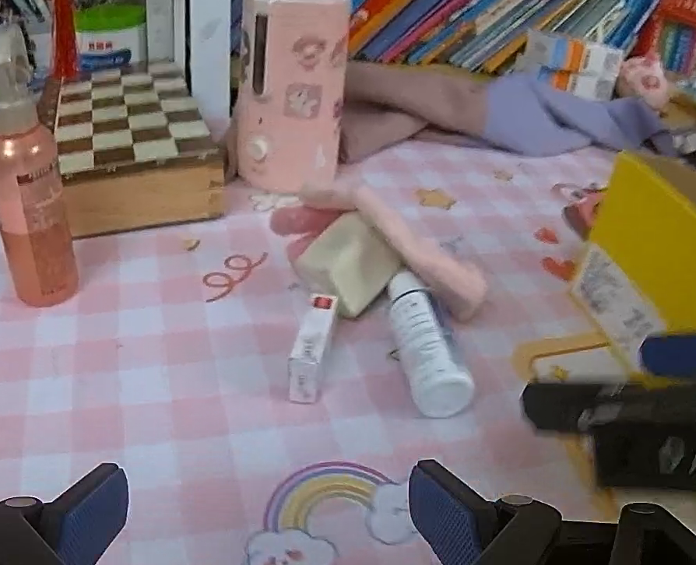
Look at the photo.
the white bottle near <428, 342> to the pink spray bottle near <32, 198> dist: 23.3cm.
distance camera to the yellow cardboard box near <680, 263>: 31.3cm.
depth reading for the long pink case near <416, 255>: 34.0cm.
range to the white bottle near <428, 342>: 30.8cm.
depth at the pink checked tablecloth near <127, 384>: 29.5cm.
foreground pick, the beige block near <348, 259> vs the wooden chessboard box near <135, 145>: The beige block.
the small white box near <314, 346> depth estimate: 29.6cm.
